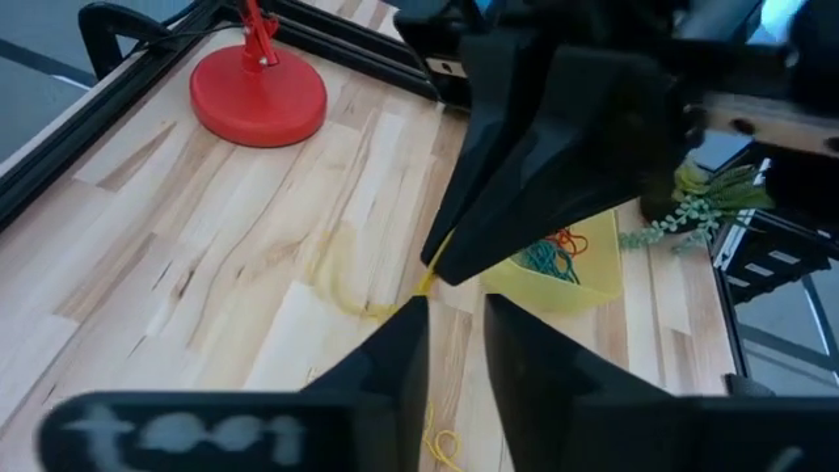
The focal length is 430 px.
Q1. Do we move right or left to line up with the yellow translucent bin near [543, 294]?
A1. right

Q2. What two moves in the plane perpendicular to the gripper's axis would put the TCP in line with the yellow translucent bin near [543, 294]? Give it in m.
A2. right 0.108 m / down 0.138 m

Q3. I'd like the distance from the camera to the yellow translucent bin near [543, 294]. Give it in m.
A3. roughly 0.419 m

